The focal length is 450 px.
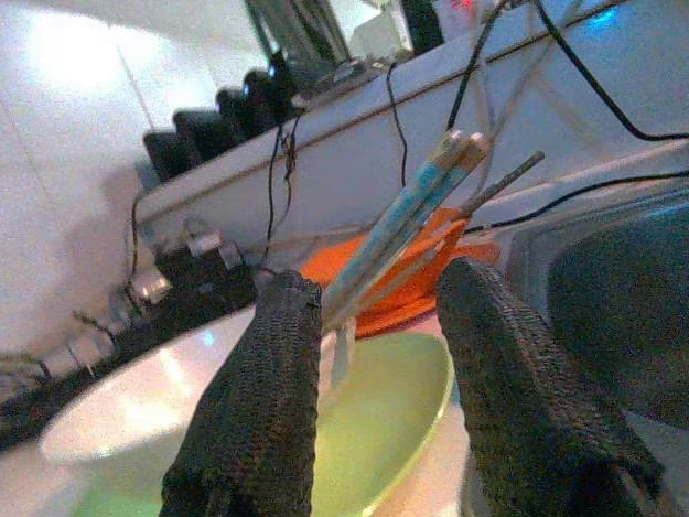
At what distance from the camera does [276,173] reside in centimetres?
65.1

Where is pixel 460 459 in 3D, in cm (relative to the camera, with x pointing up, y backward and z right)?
(-8.7, -19.1, 5.0)

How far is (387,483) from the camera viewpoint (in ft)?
0.578

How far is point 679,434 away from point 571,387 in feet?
0.476

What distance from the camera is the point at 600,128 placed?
0.487 m

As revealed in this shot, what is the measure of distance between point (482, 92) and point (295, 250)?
34.0 centimetres

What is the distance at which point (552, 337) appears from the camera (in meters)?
0.069

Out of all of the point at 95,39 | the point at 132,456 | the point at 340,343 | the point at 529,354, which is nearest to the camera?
the point at 529,354

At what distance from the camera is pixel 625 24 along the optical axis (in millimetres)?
448

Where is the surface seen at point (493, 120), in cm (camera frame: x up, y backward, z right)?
(16.3, -52.0, 17.6)

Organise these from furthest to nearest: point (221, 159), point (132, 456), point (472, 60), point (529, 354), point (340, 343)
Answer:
point (221, 159), point (472, 60), point (340, 343), point (132, 456), point (529, 354)

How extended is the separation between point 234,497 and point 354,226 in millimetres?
576

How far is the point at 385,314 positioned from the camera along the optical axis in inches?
15.80

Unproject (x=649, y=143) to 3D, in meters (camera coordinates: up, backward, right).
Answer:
(0.124, -0.471, 0.329)

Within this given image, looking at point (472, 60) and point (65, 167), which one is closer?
point (472, 60)

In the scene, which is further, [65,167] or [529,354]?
[65,167]

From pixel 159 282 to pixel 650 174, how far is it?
2.072 feet

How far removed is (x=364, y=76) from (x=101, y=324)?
1.762 feet

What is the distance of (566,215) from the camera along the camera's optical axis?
49.5 centimetres

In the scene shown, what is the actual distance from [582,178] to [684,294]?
0.539 ft

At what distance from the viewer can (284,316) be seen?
0.082m

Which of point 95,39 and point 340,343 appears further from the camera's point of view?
point 95,39

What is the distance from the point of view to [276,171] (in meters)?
0.649
